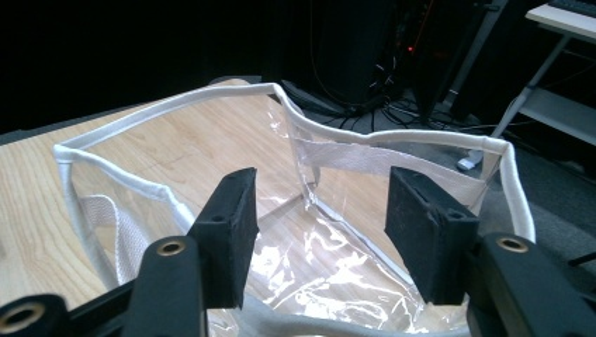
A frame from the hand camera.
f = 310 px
Let me check the distance from the spot at x=487, y=118 to the bag seen at x=175, y=101. 200.1 centimeters
Looking at this photo, what's the depth of the spot at x=155, y=110? 26.1 centimeters
Between the spot at x=425, y=127 and the spot at x=100, y=243, what's the distance? 182.8 centimeters
Depth check: which is nearer the camera, the spot at x=100, y=243 or the bag seen at x=175, y=101? the spot at x=100, y=243
